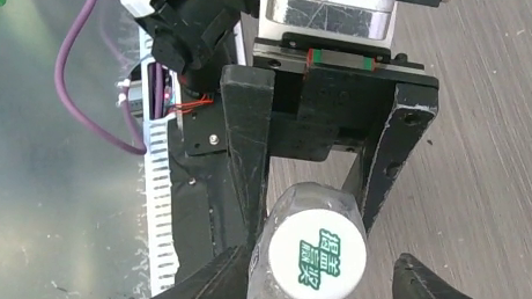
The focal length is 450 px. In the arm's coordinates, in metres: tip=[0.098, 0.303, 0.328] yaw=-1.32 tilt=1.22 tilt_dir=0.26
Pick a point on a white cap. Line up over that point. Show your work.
White cap: at (316, 248)
Going straight down, the gripper lands at: (318, 259)
Gap right in the picture: about 0.000 m
Gap up in the picture: about 0.000 m
Picture right, in the arm's axes = (cos(yaw), sin(yaw)) = (cos(-1.32), sin(-1.32)) = (0.248, -0.969)
Picture up, in the arm's axes = (-sin(yaw), cos(yaw)) = (0.969, 0.248)
Move = gap right * picture right + gap up * picture up = 0.000 * (0.248, -0.969) + 0.000 * (0.969, 0.248) = (0.000, 0.000) m
Goal = tip + move = (0.098, 0.303) + (0.000, 0.000) = (0.098, 0.303) m
Length of the move = sqrt(0.000^2 + 0.000^2) = 0.000 m
Already lined up (within 0.02 m)? 0.000 < 0.02, so yes
